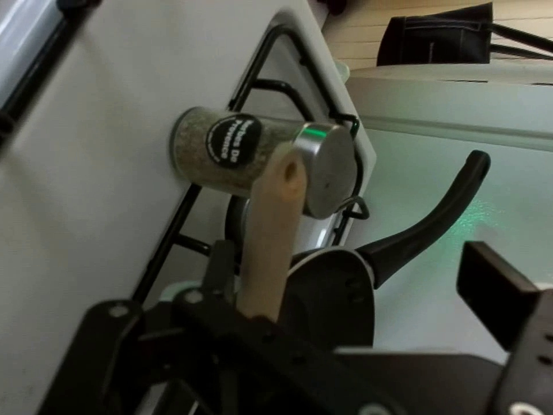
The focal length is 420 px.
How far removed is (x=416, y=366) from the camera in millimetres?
93

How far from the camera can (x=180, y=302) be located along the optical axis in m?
0.112

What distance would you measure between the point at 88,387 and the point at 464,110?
56.8 centimetres

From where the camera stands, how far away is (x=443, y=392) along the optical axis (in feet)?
0.279

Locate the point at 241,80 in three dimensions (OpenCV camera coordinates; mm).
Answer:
(-23, -80, 267)

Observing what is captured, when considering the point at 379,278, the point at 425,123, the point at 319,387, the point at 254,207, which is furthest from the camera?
the point at 425,123

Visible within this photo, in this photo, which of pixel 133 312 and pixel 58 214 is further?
pixel 58 214

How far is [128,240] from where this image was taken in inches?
8.62

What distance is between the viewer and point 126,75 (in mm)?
197

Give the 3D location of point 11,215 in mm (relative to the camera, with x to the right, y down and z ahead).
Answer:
(-107, 3, 167)

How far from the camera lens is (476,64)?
589mm

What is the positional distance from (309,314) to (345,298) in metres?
0.038

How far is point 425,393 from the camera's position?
85 millimetres

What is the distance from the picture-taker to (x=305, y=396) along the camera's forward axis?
0.073 metres

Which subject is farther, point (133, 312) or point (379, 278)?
point (379, 278)

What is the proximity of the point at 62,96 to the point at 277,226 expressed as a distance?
0.347 ft

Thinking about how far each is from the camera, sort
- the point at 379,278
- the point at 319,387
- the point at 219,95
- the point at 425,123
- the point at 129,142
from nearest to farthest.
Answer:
1. the point at 319,387
2. the point at 129,142
3. the point at 219,95
4. the point at 379,278
5. the point at 425,123

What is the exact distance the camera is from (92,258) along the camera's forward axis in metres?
0.203

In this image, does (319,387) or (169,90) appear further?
(169,90)

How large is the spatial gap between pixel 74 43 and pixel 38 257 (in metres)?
0.092

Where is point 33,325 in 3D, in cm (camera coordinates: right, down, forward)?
(-10.8, 5.3, 18.4)

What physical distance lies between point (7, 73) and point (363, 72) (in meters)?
0.572

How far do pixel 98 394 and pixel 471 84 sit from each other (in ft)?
1.941
